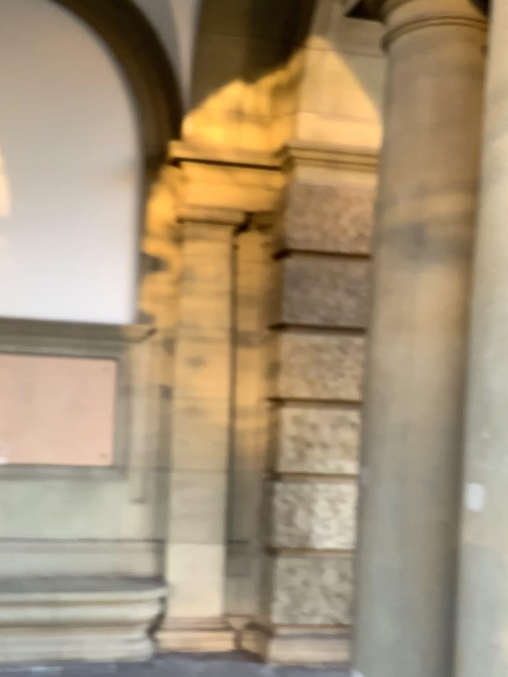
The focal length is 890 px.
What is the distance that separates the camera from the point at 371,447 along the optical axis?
2803 millimetres

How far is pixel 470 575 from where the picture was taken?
84.1 inches

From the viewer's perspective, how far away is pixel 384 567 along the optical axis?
107 inches

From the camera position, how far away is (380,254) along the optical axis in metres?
2.87

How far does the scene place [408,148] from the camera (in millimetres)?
2848

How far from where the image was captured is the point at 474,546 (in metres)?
2.14

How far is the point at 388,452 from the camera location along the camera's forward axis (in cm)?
276

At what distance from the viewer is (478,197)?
7.39 ft

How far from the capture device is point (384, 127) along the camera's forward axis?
297 cm
